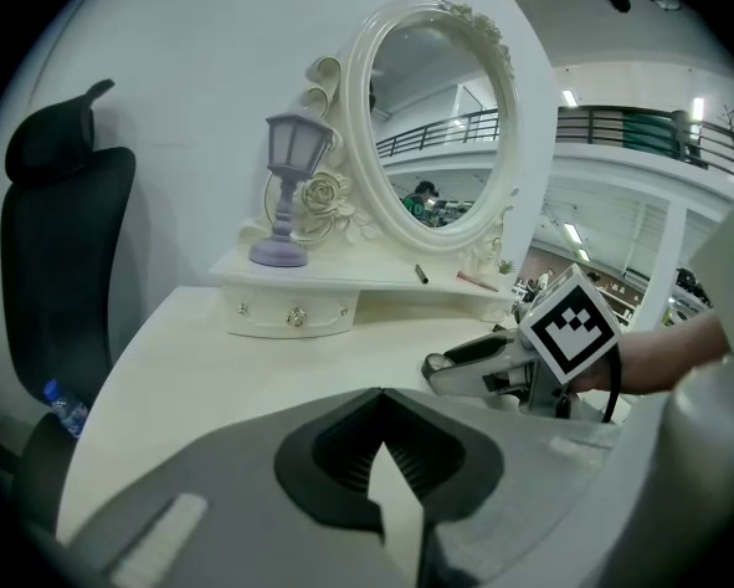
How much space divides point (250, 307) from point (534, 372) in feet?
0.949

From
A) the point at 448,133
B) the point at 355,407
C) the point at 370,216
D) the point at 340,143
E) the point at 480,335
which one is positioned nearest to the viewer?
the point at 355,407

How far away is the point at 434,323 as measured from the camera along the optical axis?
0.378 meters

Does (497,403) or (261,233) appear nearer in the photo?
(497,403)

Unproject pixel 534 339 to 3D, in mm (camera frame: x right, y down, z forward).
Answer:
(133, 37, 116)

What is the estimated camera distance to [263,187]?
0.803 ft

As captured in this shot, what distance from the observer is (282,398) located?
0.155 m

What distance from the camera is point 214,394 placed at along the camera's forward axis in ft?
0.435

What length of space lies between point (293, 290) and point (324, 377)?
10.2 cm

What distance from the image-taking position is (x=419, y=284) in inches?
11.55

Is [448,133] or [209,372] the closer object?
[209,372]

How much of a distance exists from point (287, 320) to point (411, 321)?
24.2 centimetres

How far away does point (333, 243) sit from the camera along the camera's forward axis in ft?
1.066

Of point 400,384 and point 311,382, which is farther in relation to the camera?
point 400,384

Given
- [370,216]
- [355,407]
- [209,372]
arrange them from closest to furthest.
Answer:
1. [355,407]
2. [209,372]
3. [370,216]

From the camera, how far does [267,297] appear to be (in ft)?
0.652

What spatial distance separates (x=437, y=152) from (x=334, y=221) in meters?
4.641

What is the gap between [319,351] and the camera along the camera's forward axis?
0.750 feet

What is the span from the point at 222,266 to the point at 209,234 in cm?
21.4

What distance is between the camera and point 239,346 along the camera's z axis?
195 millimetres

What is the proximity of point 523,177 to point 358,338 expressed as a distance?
0.720 meters

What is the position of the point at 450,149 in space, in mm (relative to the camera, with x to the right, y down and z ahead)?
(1727, -3076, 3176)

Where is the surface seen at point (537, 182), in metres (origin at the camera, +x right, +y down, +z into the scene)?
(0.666, -0.448, 0.510)
